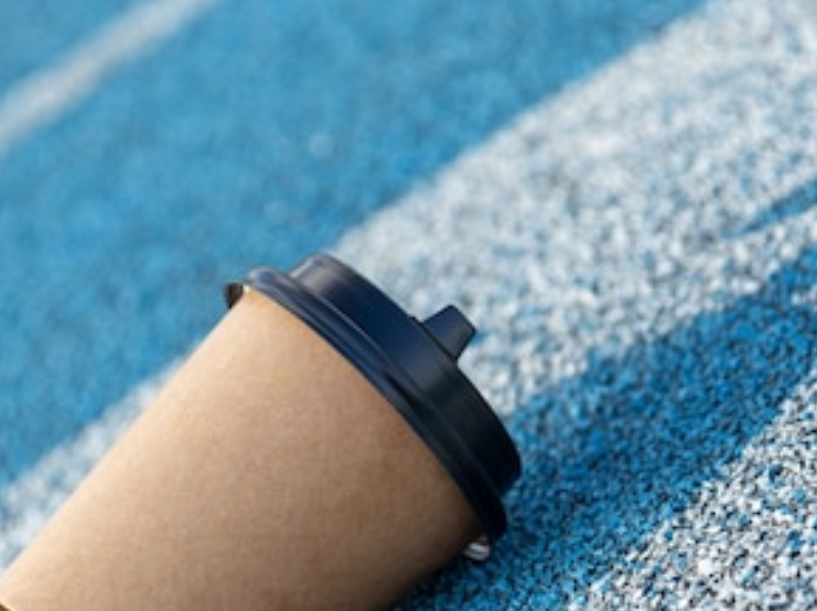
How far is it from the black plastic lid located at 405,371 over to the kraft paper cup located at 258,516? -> 5.1 centimeters
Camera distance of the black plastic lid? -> 52.6 centimeters
